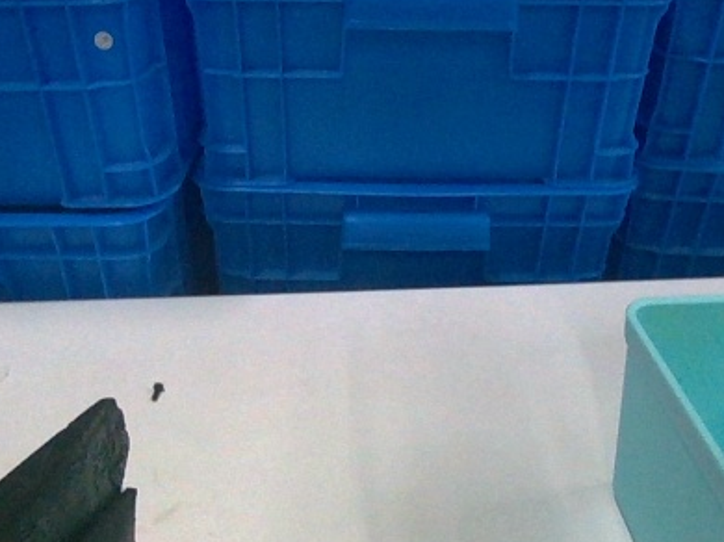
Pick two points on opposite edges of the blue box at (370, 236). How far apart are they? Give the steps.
True size ≈ 28.9 cm
Endpoints: (215, 235), (609, 239)
Size in pixels = √((609 - 215)² + (239 - 235)²) = 394 px
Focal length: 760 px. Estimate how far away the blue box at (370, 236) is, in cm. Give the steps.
Distance from the camera = focal length · true size / size in pixels = 760 · 28.9 / 394 = 55.7 cm
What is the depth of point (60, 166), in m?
0.47
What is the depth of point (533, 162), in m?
0.53
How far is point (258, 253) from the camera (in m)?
0.56
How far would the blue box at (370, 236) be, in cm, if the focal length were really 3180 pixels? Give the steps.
Distance from the camera = focal length · true size / size in pixels = 3180 · 28.9 / 394 = 233.3 cm
